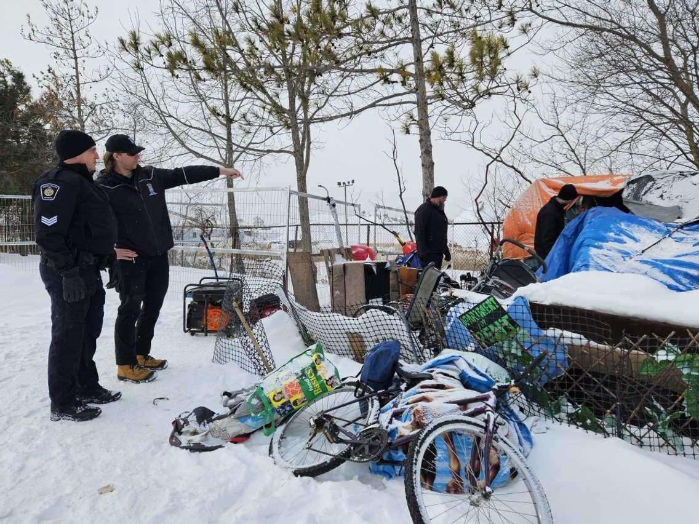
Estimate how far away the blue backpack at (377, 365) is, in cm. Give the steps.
Endpoints: (390, 340), (375, 390)
Actual span ≈ 30.2 cm
Apparent span = √((390 - 375)² + (390 - 340)²) = 52 px
Focal length ≈ 440 px
Distance from the camera = focal length × actual span / apparent span = 440 × 30.2 / 52 = 255.5 cm
